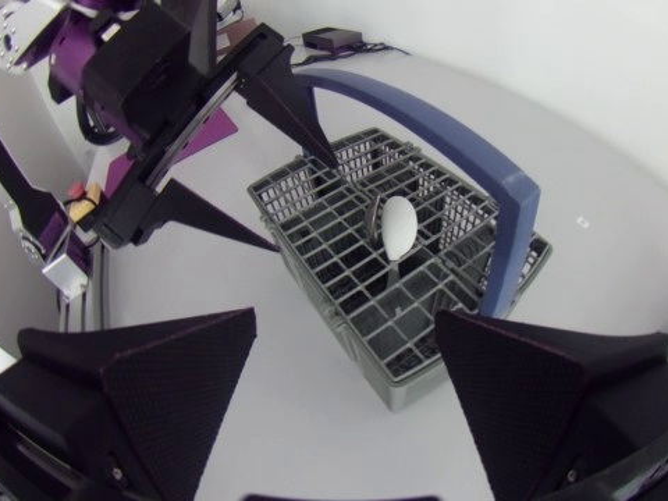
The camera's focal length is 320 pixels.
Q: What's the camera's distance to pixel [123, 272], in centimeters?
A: 41.5 cm
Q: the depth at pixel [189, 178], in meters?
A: 0.538 m
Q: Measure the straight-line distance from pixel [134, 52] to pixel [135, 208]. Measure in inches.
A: 3.2 in
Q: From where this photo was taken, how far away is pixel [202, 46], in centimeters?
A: 71.7 cm
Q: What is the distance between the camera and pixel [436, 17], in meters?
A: 0.633 m
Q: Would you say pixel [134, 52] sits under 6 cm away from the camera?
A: No
